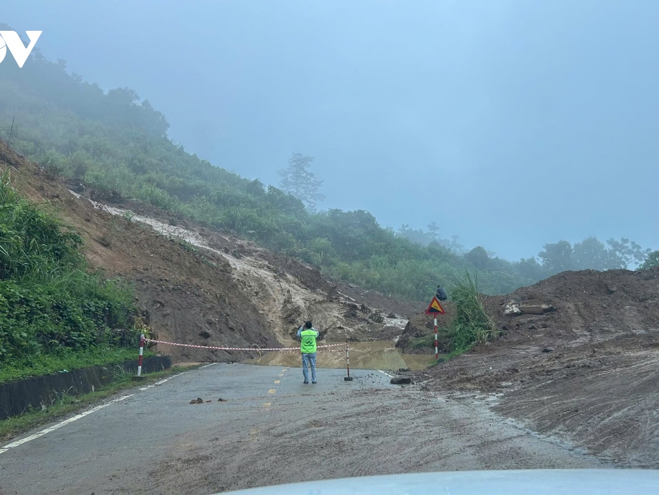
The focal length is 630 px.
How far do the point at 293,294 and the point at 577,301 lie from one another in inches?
733

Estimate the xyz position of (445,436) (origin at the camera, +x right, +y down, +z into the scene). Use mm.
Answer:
(1350, 2198, 7247)

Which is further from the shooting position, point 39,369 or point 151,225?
point 151,225

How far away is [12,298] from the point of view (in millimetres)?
12449

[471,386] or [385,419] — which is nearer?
[385,419]

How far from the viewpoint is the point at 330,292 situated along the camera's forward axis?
39.1 metres

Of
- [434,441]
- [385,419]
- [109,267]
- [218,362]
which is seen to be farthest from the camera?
[109,267]

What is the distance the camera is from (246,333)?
27266mm

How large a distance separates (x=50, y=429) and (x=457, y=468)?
18.8 feet

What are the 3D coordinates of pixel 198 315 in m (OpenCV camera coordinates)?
(-5.08, 2.66, 24.42)

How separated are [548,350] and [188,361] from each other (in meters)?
11.5

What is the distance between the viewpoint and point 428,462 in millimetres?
5990

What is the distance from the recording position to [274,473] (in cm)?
571

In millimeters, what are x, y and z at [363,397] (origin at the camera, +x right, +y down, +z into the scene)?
(598, 2652, 11045)

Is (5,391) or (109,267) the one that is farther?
(109,267)

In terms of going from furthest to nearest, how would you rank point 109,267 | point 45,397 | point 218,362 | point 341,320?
point 341,320 > point 109,267 > point 218,362 > point 45,397

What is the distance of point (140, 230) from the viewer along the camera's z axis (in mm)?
31337

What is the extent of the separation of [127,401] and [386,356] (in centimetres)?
1283

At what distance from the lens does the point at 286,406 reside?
10235 millimetres

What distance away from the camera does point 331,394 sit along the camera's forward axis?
11.9 meters

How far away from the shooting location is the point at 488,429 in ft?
25.5

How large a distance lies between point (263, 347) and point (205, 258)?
26.4 ft

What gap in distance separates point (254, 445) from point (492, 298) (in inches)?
697
